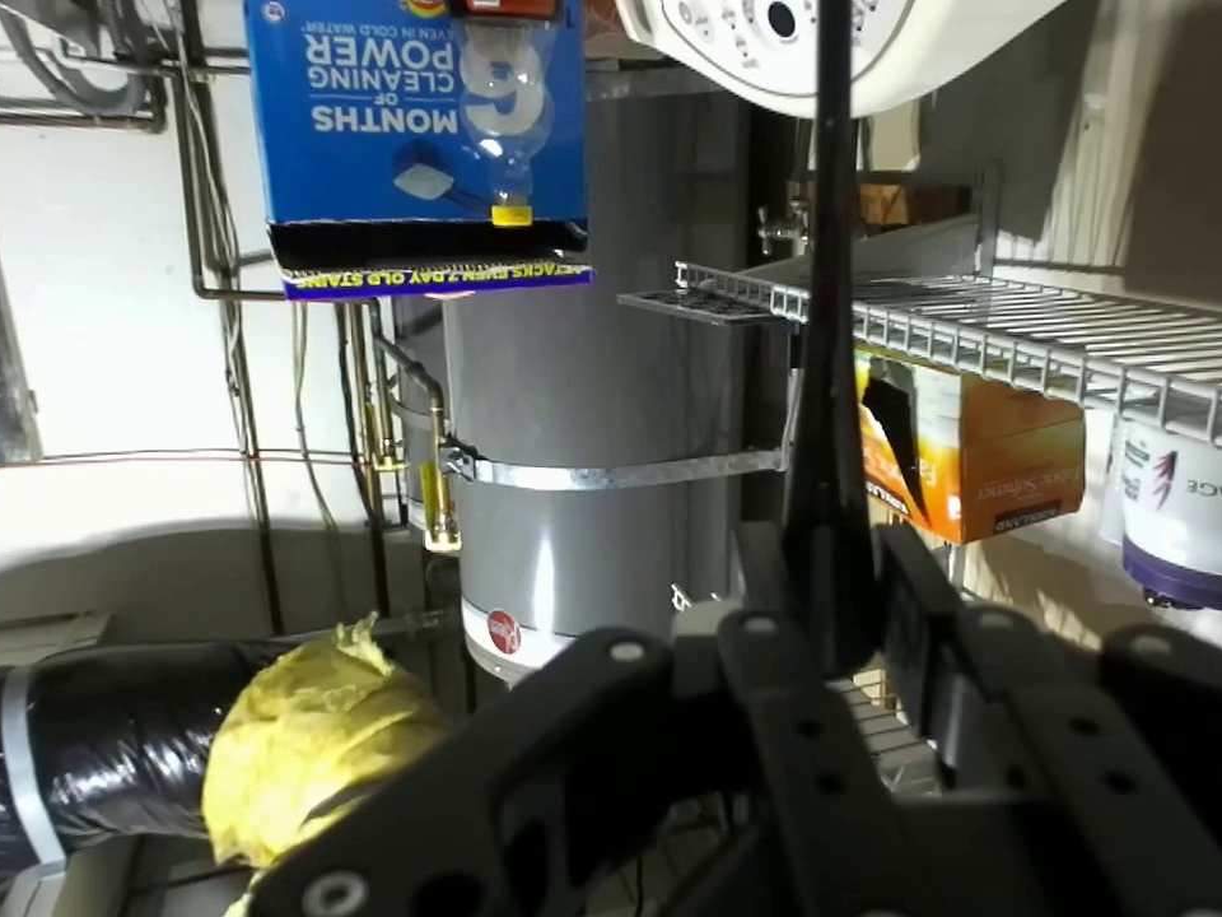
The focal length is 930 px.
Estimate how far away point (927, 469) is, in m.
0.664
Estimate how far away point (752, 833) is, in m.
0.091
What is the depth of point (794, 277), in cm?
81.6
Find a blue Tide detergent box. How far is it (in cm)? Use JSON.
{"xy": [416, 91], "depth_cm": 84.3}
